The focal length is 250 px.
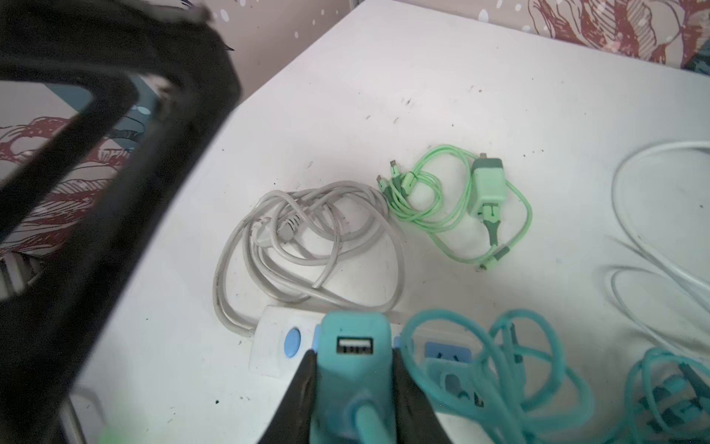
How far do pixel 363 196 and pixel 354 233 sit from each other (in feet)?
0.155

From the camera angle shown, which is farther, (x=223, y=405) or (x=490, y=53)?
(x=490, y=53)

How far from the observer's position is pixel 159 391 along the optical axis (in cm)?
23.3

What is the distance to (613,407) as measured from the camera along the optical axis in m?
0.184

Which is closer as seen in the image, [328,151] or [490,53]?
[328,151]

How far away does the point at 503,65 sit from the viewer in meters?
0.363

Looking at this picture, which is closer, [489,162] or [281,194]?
[489,162]

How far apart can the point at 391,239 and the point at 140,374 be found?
0.278 metres

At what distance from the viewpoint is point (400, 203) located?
271 mm

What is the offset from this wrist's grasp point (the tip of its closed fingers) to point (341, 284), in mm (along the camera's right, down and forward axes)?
(-12, 13, 160)

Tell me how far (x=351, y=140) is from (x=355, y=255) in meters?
0.155

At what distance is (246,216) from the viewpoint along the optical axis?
303mm

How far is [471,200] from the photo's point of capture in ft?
0.835

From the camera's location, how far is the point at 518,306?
22.2 cm

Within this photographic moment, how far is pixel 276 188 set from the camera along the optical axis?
322mm

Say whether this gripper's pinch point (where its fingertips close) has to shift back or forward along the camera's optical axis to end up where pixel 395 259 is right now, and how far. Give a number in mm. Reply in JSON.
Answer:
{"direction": "forward", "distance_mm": 164}

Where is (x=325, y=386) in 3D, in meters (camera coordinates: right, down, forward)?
(-0.009, 0.051, 0.081)

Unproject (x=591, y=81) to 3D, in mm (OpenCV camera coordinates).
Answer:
(313, -169, 327)

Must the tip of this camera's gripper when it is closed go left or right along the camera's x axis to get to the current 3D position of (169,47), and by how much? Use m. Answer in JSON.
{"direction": "left", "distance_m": 0.036}

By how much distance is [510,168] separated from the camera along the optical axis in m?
0.286

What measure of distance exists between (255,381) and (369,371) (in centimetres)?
19.5

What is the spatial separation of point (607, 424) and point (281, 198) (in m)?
0.335

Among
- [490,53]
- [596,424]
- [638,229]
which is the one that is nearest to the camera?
[596,424]

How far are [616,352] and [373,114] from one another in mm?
339

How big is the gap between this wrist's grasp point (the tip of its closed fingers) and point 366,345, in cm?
1.4

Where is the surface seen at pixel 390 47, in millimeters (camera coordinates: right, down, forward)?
(63, -273, 424)

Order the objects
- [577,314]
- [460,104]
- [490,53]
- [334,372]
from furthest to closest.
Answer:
[490,53] > [460,104] > [577,314] > [334,372]
